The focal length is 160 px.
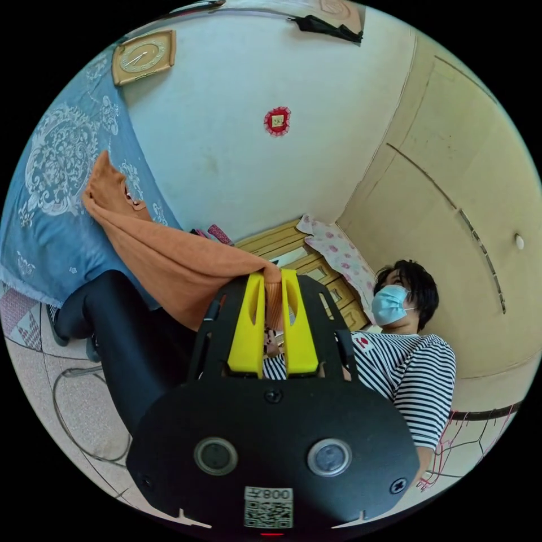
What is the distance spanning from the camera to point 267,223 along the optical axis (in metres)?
2.659

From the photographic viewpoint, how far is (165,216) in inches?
47.41

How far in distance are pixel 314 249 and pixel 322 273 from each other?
0.450 metres

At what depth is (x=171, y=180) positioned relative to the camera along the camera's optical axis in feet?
3.899

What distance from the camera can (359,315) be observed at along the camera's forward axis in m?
2.299

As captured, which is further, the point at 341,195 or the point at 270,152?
the point at 341,195

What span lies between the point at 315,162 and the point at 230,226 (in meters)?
1.566

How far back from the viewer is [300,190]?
7.419ft

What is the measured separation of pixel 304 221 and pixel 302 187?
0.704 m

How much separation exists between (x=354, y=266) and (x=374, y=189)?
1705 mm

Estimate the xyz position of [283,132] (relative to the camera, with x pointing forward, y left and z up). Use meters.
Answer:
(1.290, -0.114, 1.530)

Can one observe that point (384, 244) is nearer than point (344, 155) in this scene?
No

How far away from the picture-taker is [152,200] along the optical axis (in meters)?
0.945

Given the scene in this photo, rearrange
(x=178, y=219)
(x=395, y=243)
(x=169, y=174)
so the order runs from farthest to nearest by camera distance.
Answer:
(x=395, y=243)
(x=178, y=219)
(x=169, y=174)

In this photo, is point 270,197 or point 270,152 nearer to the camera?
point 270,152

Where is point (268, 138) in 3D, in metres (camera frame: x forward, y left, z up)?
(1.304, 0.043, 1.435)

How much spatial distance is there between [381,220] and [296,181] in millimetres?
1957

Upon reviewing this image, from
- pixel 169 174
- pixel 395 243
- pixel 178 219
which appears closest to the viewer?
pixel 169 174

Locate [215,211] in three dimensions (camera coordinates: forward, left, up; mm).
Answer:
(1871, 727, 817)

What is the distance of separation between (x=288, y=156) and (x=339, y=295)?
2.134 m

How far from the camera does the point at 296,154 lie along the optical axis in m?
1.635

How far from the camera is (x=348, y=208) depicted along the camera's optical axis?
3.296 m

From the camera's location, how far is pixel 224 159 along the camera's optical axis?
131.5 cm
